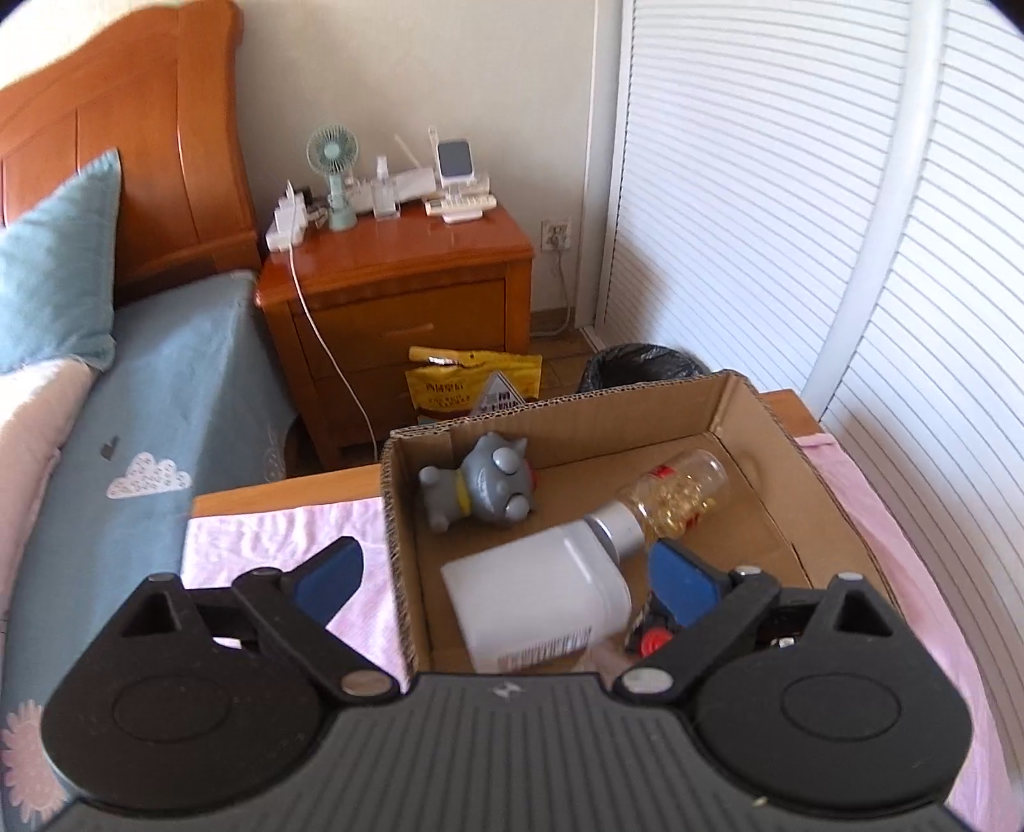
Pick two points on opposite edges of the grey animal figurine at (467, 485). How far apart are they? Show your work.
Actual size ≈ 6.8 cm
Edges: (423, 495), (532, 471)
Size in the image = √((532 − 423)² + (495 − 471)²) = 112 px
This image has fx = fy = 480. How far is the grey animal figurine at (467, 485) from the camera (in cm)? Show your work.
Distance = focal length × actual size / size in the image = 480 × 6.8 / 112 = 29.1 cm
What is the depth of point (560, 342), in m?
1.398
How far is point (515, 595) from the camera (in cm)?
22.2
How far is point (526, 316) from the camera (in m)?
0.885
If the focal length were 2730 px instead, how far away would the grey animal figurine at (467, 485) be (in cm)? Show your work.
Distance = focal length × actual size / size in the image = 2730 × 6.8 / 112 = 165.8 cm
